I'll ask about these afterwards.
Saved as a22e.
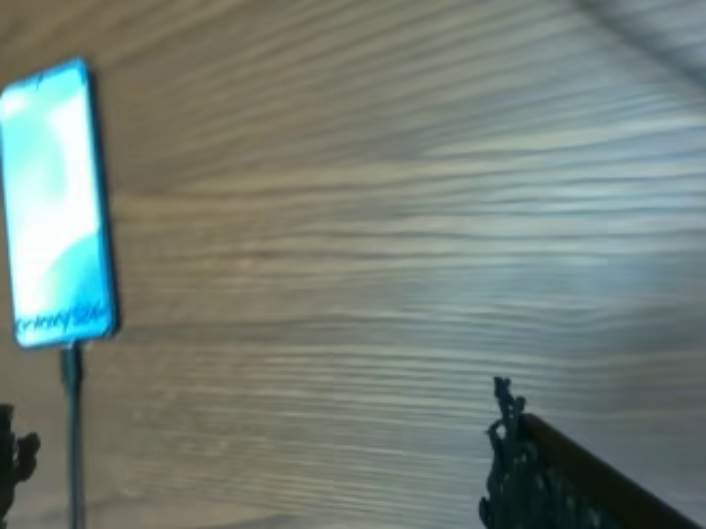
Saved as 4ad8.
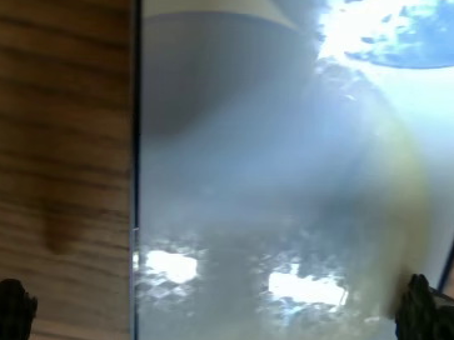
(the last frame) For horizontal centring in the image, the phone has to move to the left.
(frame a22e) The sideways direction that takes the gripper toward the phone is left.
